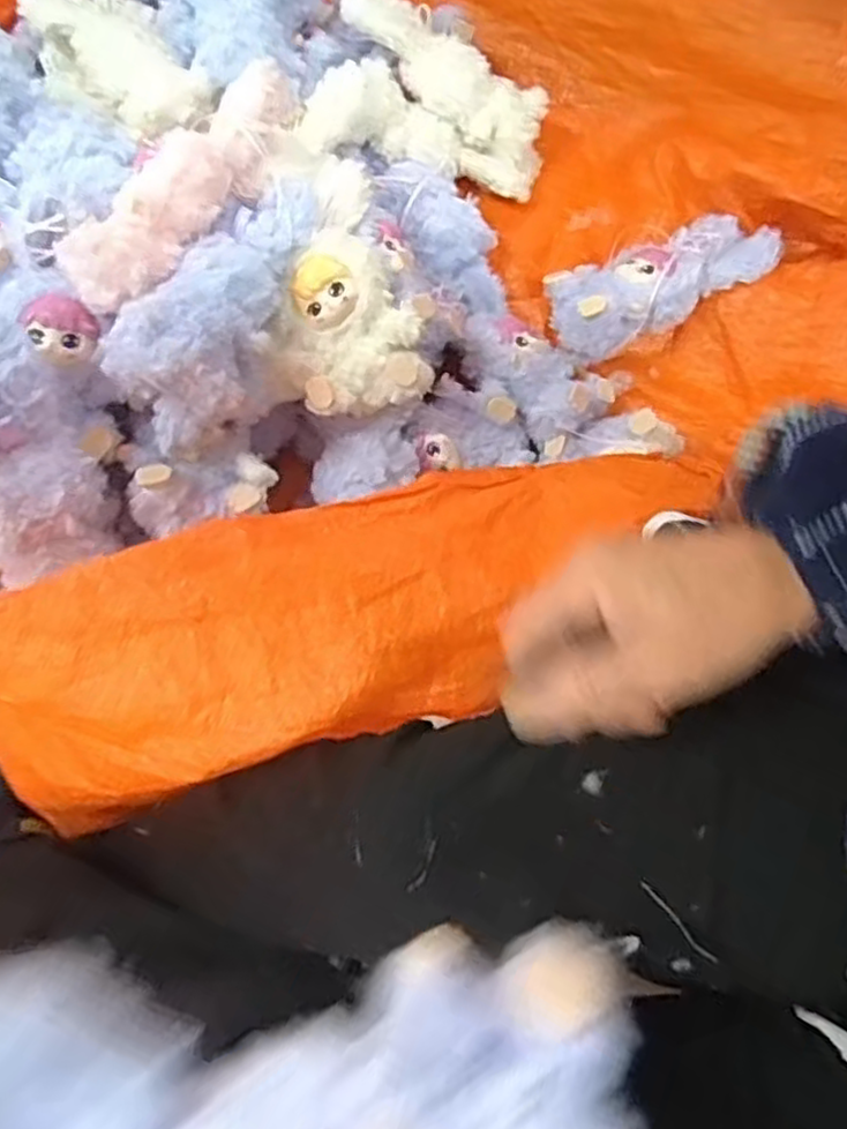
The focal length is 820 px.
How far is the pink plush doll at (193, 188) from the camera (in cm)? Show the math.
Edge pixels: (75, 291), (292, 89)
Real span ≈ 22.3 cm
Apparent span = sqrt((292 - 75)^2 + (291 - 89)^2) = 296 px
Depth = focal length * real span / apparent span = 820 * 22.3 / 296 = 61.8 cm
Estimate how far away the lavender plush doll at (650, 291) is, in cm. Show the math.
Edge pixels: (551, 329), (781, 239)
Real span ≈ 24.0 cm
Apparent span = sqrt((781 - 551)^2 + (329 - 239)^2) = 247 px
Depth = focal length * real span / apparent span = 820 * 24.0 / 247 = 79.7 cm
